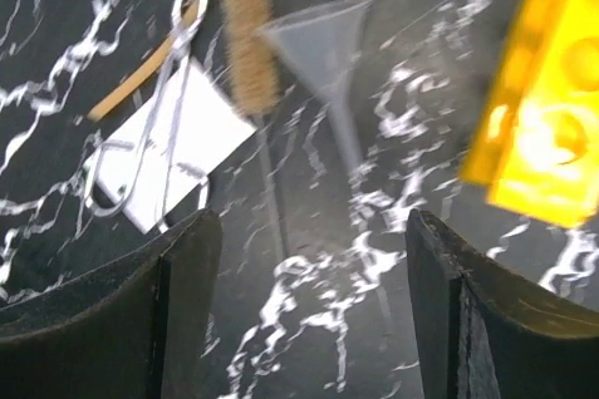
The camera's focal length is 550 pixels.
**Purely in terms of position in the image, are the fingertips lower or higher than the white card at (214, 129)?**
lower

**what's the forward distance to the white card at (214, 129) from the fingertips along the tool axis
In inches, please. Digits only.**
5.6

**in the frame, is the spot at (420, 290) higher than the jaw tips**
no

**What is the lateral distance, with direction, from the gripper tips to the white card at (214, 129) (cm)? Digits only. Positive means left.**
6.6

